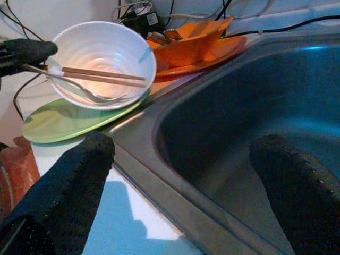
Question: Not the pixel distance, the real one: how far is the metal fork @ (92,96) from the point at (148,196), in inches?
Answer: around 7.7 in

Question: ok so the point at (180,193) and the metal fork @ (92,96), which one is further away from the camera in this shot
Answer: the metal fork @ (92,96)

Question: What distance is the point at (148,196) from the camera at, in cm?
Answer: around 17.5 cm

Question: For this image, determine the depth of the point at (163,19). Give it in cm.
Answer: around 79.2 cm

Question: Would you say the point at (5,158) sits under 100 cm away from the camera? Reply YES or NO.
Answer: YES

